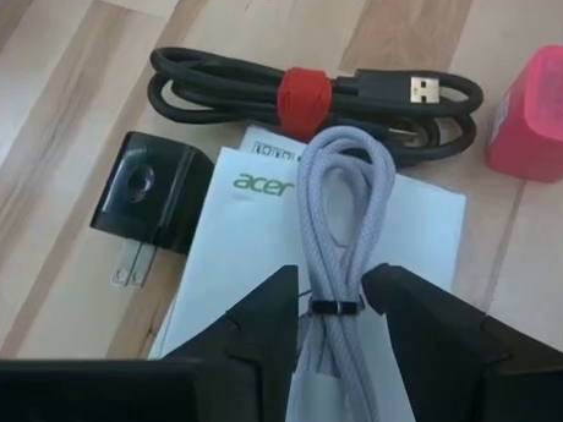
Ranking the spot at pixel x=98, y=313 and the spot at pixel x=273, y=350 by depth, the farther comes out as the spot at pixel x=98, y=313.
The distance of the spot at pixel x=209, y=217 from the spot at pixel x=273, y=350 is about 0.07 meters.
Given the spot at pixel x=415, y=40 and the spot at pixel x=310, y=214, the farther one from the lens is the spot at pixel x=415, y=40.
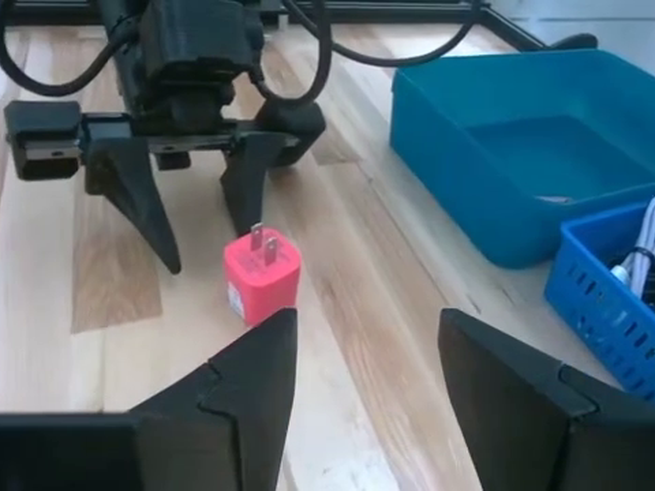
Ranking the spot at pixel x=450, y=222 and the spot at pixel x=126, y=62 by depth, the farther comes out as the spot at pixel x=450, y=222.
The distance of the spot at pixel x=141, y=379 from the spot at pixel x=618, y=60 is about 0.50 meters.
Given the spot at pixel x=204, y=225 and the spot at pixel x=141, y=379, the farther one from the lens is the spot at pixel x=204, y=225.
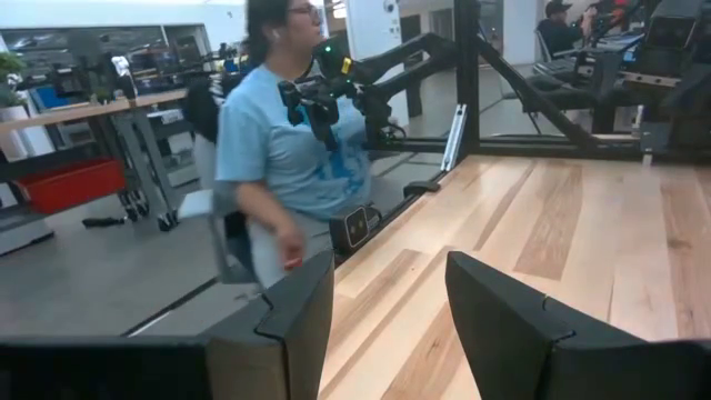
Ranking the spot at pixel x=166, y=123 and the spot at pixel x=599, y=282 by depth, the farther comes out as the spot at pixel x=166, y=123.
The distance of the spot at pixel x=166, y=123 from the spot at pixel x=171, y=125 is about 0.04 meters.
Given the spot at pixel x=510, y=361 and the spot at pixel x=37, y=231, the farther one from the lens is the spot at pixel x=37, y=231.
